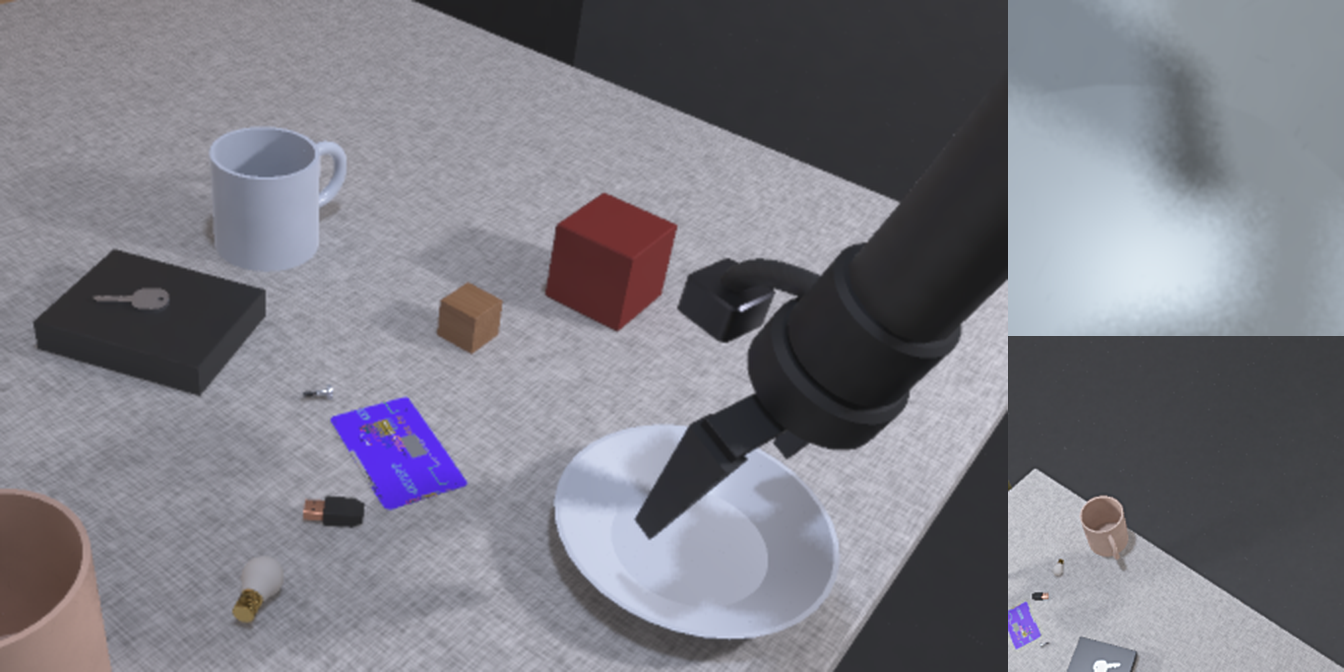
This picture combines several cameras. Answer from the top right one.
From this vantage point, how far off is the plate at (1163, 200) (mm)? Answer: 134 mm.
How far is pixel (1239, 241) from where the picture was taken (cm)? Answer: 13.4 cm.
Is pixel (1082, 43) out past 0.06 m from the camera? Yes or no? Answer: Yes.
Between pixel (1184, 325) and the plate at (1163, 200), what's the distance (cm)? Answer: 1.8 cm.
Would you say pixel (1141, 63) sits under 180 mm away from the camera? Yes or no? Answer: Yes.
